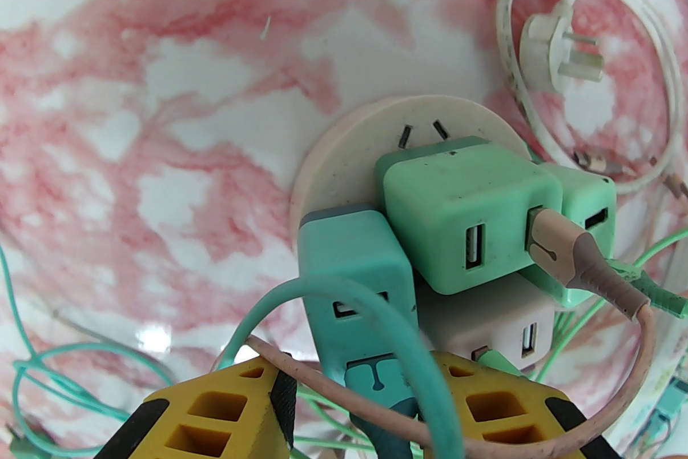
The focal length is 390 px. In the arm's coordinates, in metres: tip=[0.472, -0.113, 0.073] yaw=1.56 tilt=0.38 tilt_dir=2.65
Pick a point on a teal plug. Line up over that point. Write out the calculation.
Teal plug: at (459, 198)
Where the gripper would land: (333, 355)
Gap right in the picture ≈ 0.030 m
Gap up in the picture ≈ 0.041 m
Picture right, in the arm's axes = (cos(yaw), sin(yaw)) = (cos(1.56), sin(1.56)) = (0.011, 1.000)
Picture up, in the arm's axes = (-sin(yaw), cos(yaw)) = (-1.000, 0.011)
Move = gap right · picture right + gap up · picture up = 0.030 · (0.011, 1.000) + 0.041 · (-1.000, 0.011) = (-0.041, 0.030) m
Goal = tip + move = (0.472, -0.113) + (-0.041, 0.030) = (0.431, -0.083) m
Length of the move = √((-0.041)² + 0.030²) = 0.051 m
Already lined up (within 0.02 m)? 0.051 ≥ 0.02, so no
